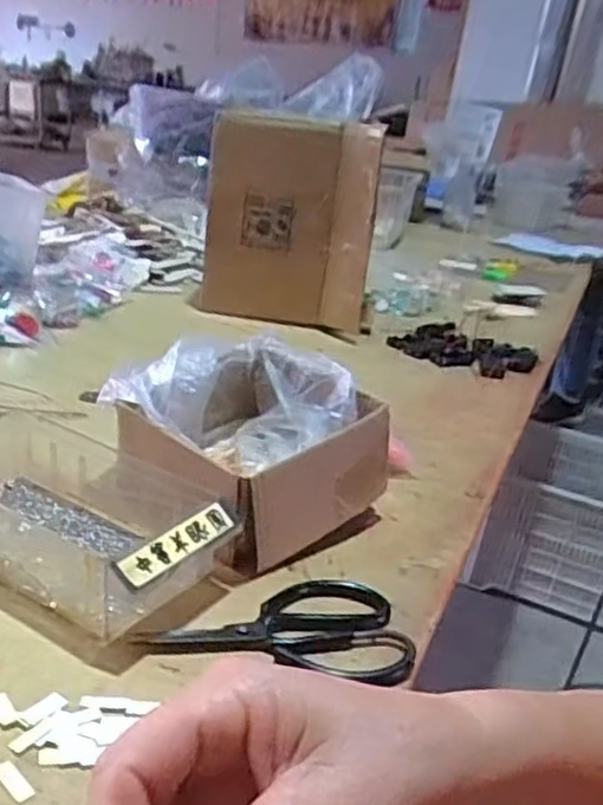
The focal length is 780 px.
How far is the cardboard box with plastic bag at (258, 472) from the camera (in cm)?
67.4
